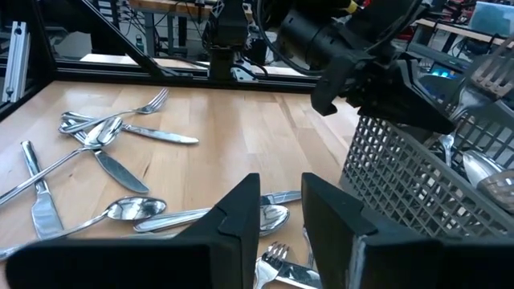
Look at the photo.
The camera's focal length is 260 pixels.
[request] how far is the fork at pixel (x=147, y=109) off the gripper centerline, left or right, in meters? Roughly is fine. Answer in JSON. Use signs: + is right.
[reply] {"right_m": -0.21}
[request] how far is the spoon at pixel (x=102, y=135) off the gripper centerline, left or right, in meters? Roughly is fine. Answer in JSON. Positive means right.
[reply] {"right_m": -0.23}
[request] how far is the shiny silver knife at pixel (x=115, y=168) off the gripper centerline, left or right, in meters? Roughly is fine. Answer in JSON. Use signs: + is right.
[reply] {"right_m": -0.20}
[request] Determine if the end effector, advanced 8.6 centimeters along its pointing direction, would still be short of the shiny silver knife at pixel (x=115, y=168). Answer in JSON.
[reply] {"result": true}
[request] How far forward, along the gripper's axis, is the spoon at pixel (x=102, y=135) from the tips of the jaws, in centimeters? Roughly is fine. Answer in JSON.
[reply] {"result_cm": 26}
